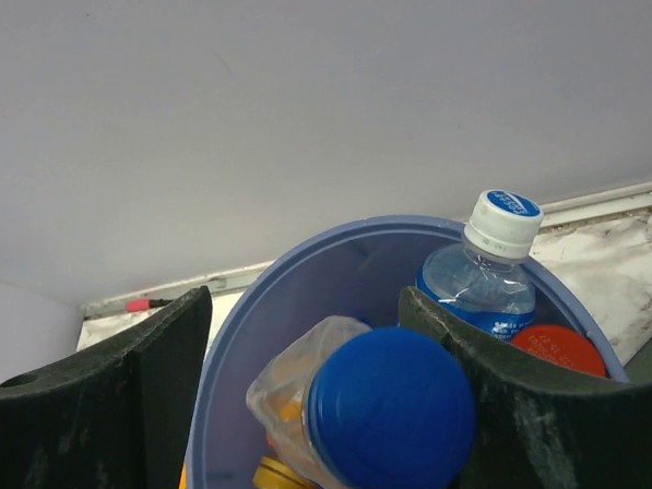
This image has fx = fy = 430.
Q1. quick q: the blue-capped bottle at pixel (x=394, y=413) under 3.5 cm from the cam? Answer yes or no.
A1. no

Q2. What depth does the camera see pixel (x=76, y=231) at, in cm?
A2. 59.0 cm

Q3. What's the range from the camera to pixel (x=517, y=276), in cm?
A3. 20.4 cm

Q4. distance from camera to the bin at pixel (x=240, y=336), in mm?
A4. 299 mm

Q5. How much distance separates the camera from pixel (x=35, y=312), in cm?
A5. 79.4 cm

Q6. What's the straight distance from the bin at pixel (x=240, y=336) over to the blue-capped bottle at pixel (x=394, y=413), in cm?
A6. 24.1 cm

